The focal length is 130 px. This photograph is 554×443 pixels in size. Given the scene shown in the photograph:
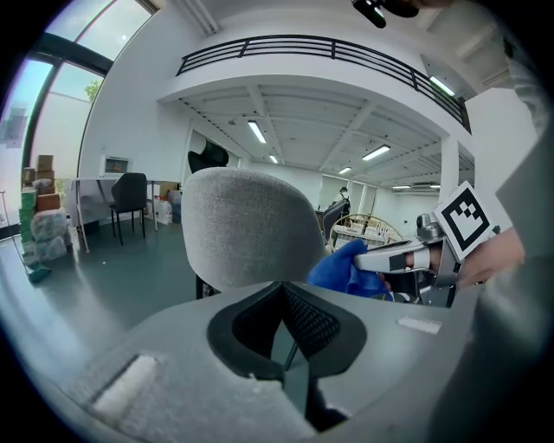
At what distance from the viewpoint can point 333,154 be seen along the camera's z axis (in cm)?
382.8

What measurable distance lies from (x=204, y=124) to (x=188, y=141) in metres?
0.766

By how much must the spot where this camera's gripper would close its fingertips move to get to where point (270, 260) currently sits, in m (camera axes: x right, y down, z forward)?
(-0.022, 0.018, 0.115)

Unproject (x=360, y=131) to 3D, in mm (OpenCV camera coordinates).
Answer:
(1745, -1895, 2225)

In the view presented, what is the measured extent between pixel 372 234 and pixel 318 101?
2.337m

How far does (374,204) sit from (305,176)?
3.119 metres

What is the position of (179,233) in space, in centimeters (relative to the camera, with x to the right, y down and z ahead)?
(-159.7, 20.6, 182.0)

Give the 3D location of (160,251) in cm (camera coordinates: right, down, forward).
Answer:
(-132.6, 34.8, 116.1)

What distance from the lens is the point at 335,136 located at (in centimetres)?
287.1

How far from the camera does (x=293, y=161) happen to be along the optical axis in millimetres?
4923

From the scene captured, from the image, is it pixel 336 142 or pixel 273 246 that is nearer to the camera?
pixel 273 246

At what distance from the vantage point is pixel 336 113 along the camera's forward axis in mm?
1986

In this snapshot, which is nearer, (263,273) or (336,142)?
(263,273)

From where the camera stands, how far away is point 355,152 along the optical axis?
11.414 ft

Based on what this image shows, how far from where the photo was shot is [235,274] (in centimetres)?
23.5

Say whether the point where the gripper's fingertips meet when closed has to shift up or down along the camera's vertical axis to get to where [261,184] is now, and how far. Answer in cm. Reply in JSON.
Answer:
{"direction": "up", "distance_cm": 10.2}

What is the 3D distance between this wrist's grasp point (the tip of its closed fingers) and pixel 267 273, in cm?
13.7

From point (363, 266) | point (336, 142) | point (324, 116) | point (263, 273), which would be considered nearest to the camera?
point (363, 266)

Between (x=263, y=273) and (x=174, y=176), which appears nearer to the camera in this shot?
(x=263, y=273)

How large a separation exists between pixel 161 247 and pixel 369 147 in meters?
4.770

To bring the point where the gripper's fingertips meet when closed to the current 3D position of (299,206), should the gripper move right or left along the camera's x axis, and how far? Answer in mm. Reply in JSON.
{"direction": "right", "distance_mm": 23}

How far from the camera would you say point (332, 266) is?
0.571 feet

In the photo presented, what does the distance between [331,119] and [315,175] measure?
269.1 centimetres

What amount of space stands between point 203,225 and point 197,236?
37 mm

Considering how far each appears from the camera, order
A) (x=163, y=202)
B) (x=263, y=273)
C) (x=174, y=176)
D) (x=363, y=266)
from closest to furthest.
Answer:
(x=363, y=266) < (x=263, y=273) < (x=163, y=202) < (x=174, y=176)

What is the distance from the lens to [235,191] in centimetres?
17.9

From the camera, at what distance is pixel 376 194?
4692mm
